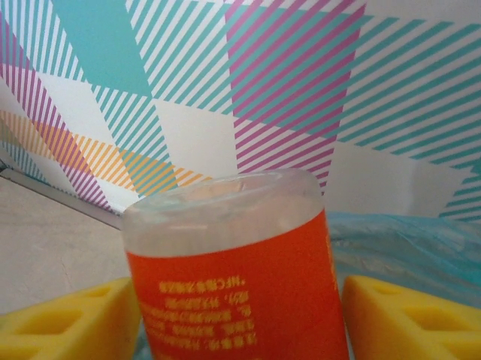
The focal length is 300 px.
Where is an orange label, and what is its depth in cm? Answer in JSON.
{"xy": [261, 300], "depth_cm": 6.7}
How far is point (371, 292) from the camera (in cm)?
7.6
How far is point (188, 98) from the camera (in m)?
0.262
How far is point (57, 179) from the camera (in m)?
0.553
